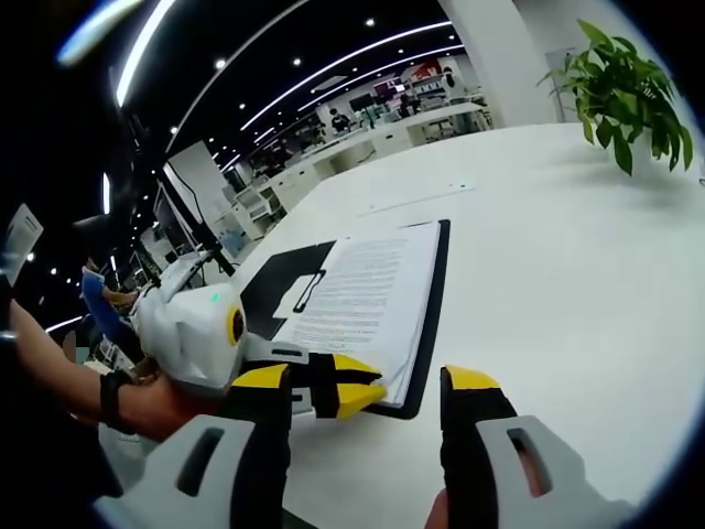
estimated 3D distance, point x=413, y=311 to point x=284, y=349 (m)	0.146
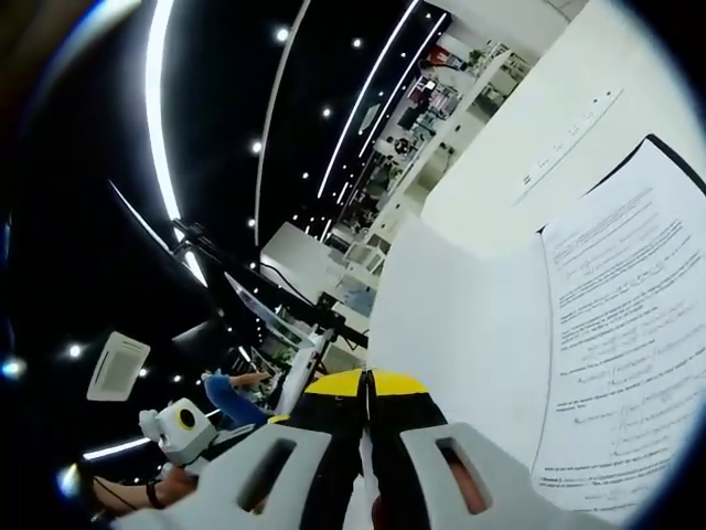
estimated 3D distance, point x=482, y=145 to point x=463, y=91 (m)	2.602
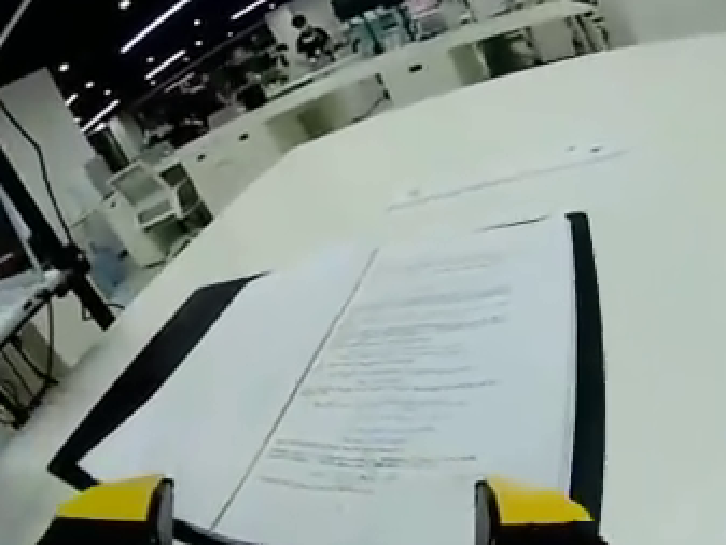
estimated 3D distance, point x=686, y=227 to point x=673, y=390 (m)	0.160
